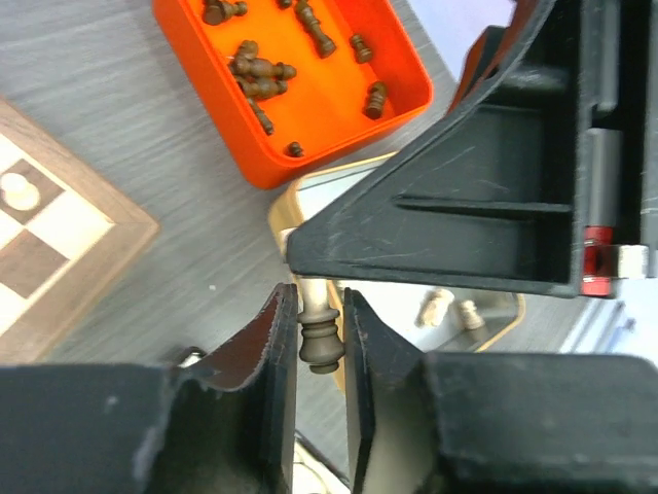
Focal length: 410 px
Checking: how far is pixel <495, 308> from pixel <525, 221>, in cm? It comes to 29.2 centimetres.
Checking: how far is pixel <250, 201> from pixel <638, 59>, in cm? It comes to 26.3 centimetres.
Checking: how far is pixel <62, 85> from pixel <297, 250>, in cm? It comes to 26.1 centimetres.
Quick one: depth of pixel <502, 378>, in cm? 3.4 centimetres, roughly.
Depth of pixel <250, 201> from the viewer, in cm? The camera is 32.6 centimetres from pixel <250, 201>.
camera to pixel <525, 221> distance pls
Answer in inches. It's 4.8 inches away.
